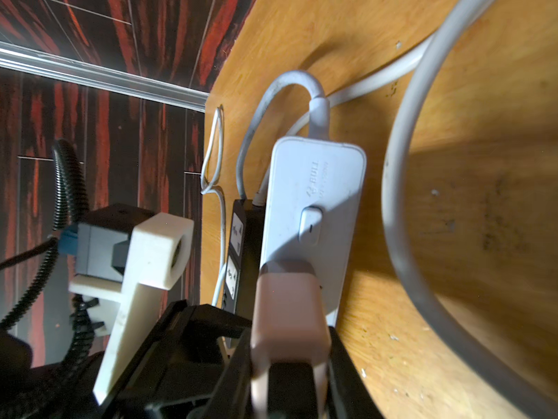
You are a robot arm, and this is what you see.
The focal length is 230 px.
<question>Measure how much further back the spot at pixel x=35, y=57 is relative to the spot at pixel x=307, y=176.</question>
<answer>40.9 cm</answer>
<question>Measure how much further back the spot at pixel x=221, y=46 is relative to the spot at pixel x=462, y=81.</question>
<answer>37.1 cm</answer>
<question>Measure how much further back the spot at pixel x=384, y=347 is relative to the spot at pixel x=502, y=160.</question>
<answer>4.0 cm</answer>
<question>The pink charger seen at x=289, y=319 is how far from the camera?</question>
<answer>7.6 cm</answer>
